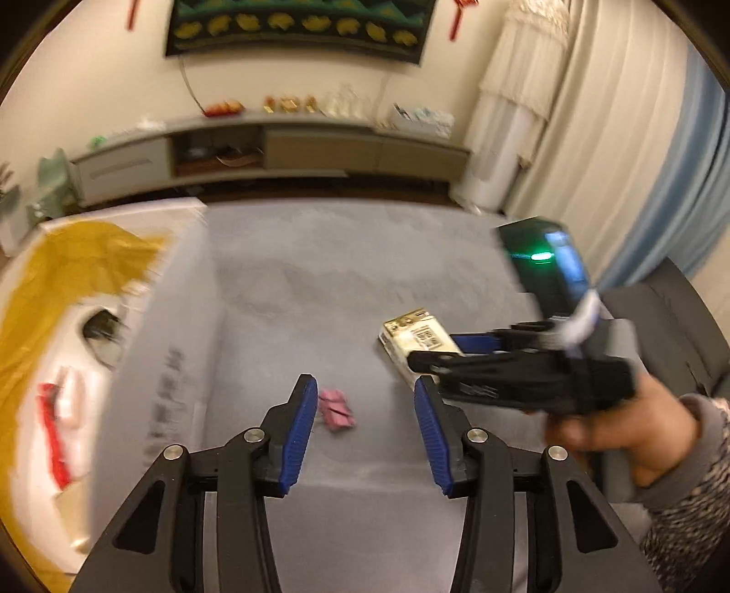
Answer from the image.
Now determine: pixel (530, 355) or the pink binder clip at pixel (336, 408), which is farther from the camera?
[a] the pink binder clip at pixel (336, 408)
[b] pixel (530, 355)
a
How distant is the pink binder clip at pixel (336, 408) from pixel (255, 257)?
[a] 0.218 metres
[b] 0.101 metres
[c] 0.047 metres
a
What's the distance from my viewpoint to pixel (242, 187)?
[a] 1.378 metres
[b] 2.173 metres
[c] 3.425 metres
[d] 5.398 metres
a
